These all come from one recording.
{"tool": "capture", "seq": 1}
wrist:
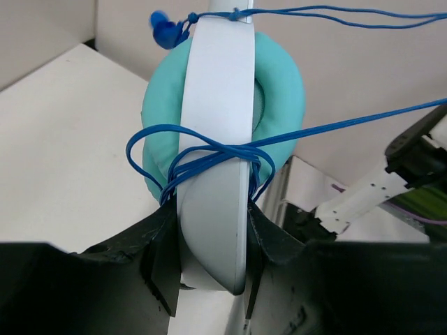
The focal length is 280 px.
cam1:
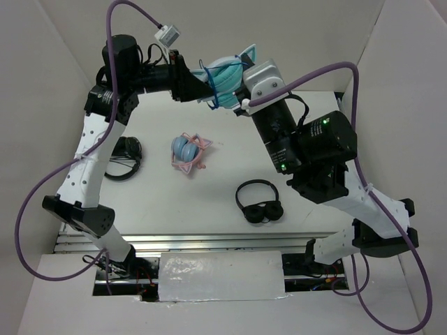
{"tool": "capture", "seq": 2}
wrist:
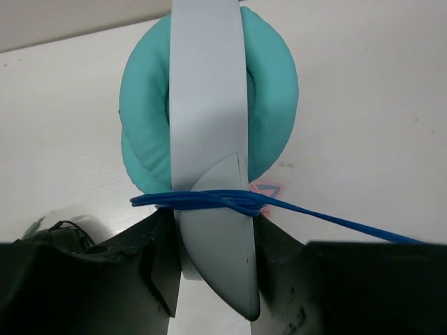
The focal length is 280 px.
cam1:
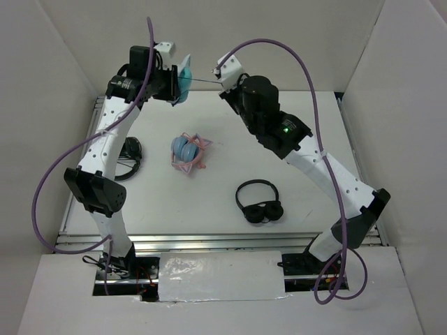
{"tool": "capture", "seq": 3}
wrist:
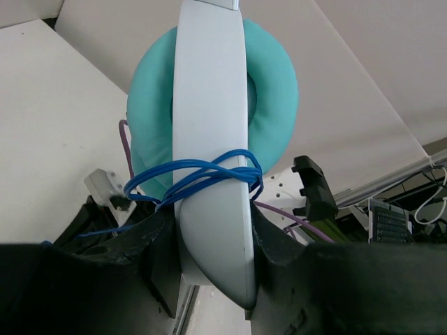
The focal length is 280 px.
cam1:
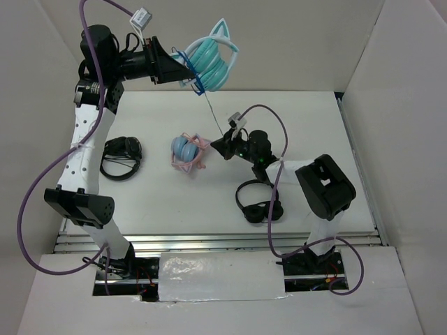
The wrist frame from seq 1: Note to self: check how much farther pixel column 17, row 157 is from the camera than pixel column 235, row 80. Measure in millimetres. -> 463 mm
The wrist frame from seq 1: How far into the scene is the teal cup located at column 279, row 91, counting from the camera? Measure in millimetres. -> 122 mm
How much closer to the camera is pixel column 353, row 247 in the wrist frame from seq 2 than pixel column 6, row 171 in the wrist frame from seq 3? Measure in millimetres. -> 490 mm
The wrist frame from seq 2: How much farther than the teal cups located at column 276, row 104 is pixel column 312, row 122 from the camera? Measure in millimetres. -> 360 mm
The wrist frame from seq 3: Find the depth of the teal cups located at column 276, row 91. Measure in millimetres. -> 124 mm
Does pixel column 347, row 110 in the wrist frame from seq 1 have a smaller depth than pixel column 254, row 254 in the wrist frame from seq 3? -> No
